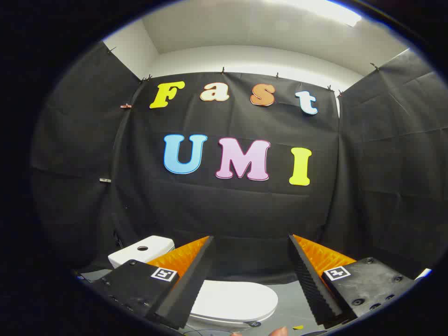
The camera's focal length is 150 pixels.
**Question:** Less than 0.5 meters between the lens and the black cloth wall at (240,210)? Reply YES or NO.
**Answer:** NO

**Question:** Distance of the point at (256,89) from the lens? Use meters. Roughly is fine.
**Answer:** 1.14 meters

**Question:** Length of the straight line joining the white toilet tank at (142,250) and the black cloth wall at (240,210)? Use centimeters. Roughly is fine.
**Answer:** 67 centimeters

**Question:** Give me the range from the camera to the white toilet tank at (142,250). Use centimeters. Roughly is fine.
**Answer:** 50 centimeters

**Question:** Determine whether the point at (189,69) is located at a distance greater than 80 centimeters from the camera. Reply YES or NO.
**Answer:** YES

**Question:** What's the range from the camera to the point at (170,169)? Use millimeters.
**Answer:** 1068 millimeters

